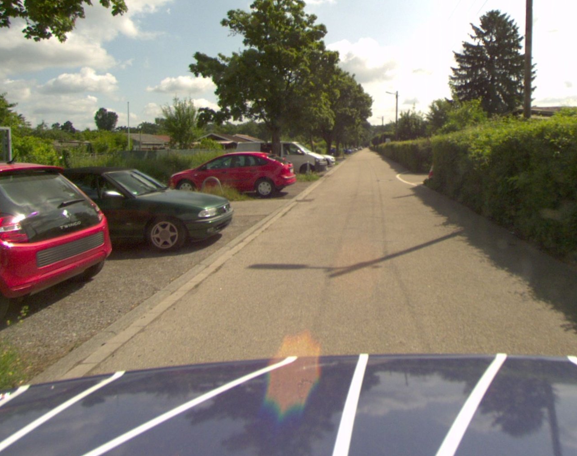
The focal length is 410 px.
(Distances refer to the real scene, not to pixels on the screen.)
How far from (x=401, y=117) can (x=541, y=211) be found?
46732 millimetres

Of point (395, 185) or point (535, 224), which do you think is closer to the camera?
point (535, 224)

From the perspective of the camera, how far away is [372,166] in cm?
2879

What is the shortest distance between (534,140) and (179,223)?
561 cm

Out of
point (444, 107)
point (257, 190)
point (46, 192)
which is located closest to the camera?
point (46, 192)

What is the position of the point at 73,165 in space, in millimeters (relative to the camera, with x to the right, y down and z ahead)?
(-6761, -2161, 14643)

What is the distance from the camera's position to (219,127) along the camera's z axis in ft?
64.8

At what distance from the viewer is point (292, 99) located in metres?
18.0

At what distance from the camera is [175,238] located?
6.79 metres

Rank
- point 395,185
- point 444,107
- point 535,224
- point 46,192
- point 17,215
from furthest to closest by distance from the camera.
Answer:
point 444,107, point 395,185, point 535,224, point 46,192, point 17,215

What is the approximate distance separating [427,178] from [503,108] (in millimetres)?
29193

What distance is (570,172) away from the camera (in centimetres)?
460

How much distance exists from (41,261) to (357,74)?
151ft

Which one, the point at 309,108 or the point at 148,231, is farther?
the point at 309,108

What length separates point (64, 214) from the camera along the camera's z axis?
5.10 metres

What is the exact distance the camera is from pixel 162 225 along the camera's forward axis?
6.80m

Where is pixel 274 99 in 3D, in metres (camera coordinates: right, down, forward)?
(-0.57, -5.88, 18.49)

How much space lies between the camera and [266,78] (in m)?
16.5

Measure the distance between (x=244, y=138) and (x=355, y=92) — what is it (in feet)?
43.0

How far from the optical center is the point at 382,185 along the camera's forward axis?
53.5 ft

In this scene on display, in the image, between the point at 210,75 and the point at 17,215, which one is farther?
the point at 210,75

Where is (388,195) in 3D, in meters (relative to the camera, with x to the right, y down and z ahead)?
(3.38, -1.05, 13.22)

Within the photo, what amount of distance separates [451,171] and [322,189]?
237 inches
